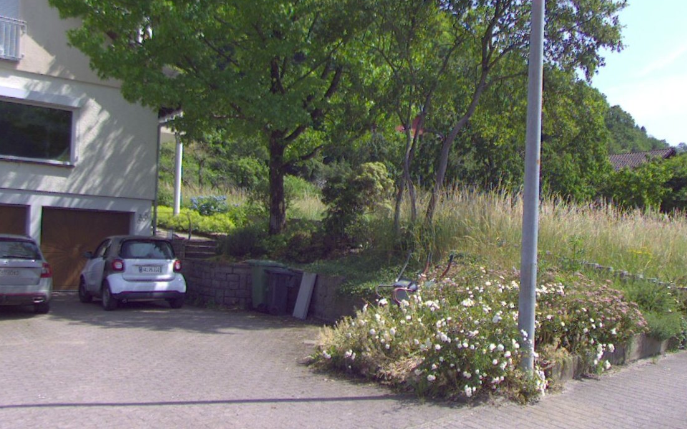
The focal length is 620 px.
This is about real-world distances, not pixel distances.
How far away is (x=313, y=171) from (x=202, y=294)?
4977cm

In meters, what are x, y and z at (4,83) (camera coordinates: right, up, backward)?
(-8.32, 3.09, -15.23)

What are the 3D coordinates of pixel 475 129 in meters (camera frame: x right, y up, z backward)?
(3.04, 1.88, -14.30)

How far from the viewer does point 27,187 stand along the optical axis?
15.5 m

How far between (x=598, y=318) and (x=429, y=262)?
3186mm

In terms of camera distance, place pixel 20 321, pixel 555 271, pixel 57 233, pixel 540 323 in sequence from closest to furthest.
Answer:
pixel 540 323 → pixel 555 271 → pixel 20 321 → pixel 57 233

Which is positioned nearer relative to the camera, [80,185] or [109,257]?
[109,257]

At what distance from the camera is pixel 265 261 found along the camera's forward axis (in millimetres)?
12912

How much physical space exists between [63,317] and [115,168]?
655cm

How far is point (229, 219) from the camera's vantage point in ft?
67.7

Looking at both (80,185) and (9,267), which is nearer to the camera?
(9,267)

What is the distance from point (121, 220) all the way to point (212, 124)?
393cm

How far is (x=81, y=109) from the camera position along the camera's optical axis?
1627 cm

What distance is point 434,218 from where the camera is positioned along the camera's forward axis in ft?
38.6

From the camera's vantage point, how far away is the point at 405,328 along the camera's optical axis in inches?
253

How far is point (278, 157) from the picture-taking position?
15330 millimetres

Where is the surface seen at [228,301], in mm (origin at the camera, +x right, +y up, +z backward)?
(-2543, -1843, -13584)

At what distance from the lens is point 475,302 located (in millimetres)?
6657

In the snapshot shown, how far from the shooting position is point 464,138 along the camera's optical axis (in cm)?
2590

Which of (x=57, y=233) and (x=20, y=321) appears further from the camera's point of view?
(x=57, y=233)

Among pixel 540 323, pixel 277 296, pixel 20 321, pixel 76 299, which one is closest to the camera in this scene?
pixel 540 323

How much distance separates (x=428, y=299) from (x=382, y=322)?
86cm

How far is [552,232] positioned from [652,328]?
121 inches
